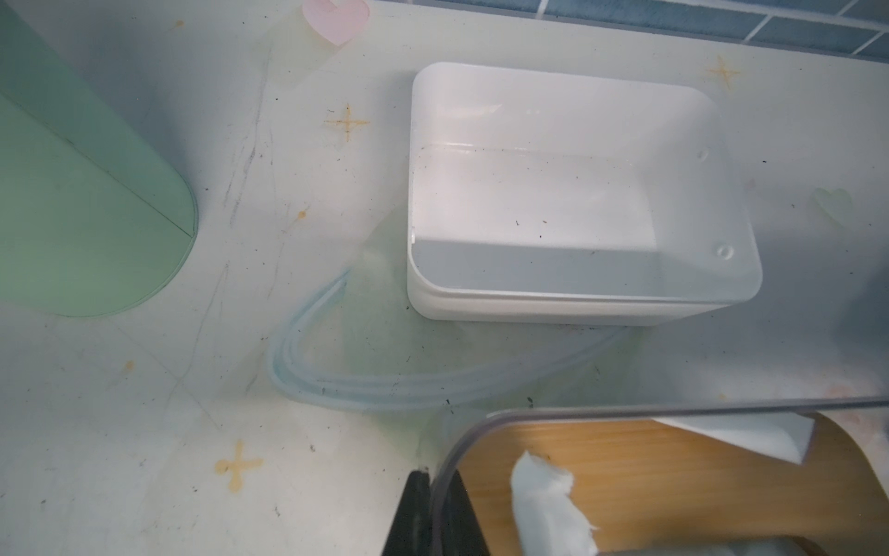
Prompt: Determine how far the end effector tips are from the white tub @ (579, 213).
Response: around 19.9 cm

